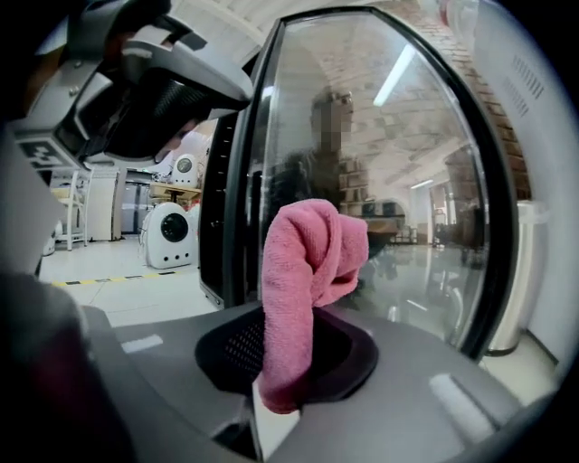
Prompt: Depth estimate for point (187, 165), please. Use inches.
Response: roughly 49.2 inches

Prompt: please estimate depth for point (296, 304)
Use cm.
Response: roughly 7.4 centimetres

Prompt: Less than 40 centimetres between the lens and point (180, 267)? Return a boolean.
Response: false

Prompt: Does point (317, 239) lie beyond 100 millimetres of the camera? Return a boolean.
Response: false

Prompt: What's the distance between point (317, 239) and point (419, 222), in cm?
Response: roughly 49.1 centimetres

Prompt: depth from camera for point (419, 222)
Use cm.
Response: roughly 35.7 centimetres

